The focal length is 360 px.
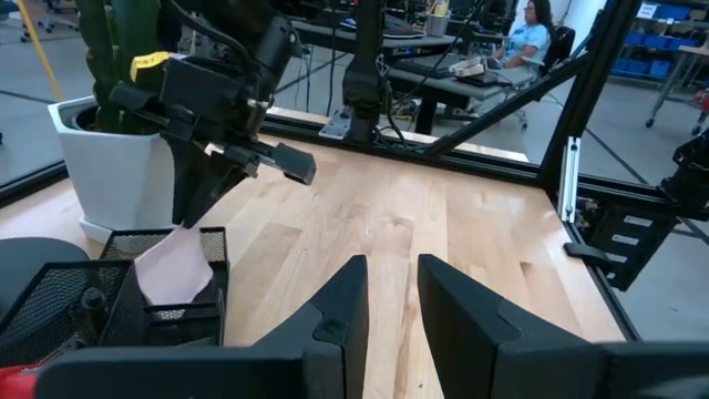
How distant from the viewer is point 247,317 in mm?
334

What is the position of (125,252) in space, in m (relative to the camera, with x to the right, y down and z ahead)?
(-0.224, 0.047, 0.344)

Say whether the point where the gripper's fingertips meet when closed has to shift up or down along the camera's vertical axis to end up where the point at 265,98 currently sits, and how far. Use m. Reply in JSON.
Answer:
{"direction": "up", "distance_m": 0.110}

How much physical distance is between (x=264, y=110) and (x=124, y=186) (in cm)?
16.6

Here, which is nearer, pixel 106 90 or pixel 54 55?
pixel 106 90

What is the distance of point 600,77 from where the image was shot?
560 millimetres

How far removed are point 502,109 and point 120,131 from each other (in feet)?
1.833

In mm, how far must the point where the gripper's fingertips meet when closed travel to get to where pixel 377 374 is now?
229

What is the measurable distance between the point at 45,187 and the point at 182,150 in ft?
1.074

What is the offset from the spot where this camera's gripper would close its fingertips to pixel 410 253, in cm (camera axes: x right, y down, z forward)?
(5.6, 4.4, 34.2)

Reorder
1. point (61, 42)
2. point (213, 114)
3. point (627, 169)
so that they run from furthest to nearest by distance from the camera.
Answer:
point (61, 42), point (627, 169), point (213, 114)

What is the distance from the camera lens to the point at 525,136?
3519 mm

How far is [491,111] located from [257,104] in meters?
0.465

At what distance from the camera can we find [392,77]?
1.137 m

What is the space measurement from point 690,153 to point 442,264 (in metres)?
0.759

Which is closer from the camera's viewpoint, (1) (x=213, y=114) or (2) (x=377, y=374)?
(1) (x=213, y=114)

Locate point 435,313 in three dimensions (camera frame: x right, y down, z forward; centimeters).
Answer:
(1.9, 2.7, 8.7)

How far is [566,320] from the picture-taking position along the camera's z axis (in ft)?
1.250

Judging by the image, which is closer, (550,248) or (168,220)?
(168,220)

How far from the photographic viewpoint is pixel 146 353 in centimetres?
3.5

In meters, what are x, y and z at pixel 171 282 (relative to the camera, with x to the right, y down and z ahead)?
(-0.162, 0.069, 0.310)

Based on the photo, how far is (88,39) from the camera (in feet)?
1.049

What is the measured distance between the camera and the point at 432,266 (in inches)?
3.71

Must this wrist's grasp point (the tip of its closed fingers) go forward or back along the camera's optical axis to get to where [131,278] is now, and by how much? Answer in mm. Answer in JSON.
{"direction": "forward", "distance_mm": 120}

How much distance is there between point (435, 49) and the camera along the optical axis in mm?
1286

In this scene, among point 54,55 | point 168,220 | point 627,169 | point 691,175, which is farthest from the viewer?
point 54,55

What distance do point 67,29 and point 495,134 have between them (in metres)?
5.537
